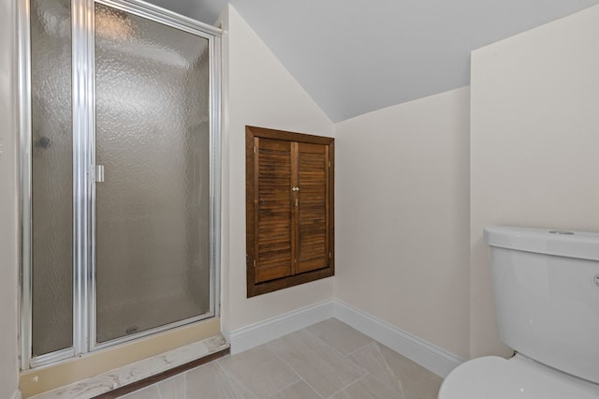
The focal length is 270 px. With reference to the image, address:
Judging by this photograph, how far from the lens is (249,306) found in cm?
172

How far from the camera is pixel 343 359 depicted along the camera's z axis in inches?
63.1

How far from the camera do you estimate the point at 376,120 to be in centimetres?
179

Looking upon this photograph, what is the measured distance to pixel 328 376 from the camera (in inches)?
57.7

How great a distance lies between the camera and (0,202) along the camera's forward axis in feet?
3.44

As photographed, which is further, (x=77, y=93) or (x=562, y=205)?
(x=77, y=93)

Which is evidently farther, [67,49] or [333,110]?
[333,110]

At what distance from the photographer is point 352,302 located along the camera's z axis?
6.56 ft

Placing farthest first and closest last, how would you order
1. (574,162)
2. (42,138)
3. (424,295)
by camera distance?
(424,295), (42,138), (574,162)

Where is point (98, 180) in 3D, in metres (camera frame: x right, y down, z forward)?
(-1.01, -0.10, 1.36)

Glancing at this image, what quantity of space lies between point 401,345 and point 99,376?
5.36ft

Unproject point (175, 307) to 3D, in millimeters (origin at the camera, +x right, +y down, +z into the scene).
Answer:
(-731, 637, 1602)

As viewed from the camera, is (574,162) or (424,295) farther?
(424,295)

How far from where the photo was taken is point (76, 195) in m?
1.31

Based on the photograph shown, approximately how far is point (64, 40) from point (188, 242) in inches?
45.4

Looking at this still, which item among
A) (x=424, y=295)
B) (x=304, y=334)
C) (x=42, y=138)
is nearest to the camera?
(x=42, y=138)

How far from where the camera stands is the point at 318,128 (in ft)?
6.64

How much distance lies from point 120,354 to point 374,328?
1.49 m

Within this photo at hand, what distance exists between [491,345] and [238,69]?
1.94m

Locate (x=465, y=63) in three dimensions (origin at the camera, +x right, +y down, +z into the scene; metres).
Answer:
(0.78, -0.64, 1.28)

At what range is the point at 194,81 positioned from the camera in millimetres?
1630

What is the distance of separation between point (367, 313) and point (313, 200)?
34.1 inches

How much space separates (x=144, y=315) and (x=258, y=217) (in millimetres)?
830
